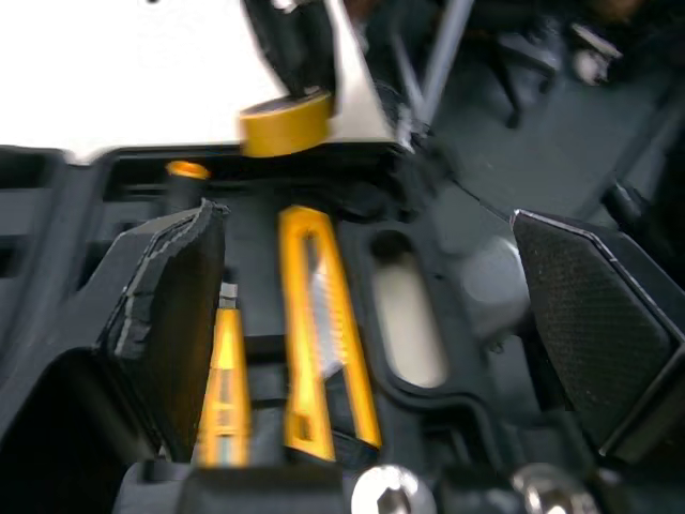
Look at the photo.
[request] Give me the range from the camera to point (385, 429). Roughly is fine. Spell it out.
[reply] Seven inches.
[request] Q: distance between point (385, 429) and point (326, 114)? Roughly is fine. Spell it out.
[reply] Six inches.
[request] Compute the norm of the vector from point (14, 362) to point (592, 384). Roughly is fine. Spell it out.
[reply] Eight inches.
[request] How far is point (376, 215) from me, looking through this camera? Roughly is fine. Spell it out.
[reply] Ten inches.
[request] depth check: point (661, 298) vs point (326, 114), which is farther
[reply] Point (326, 114).
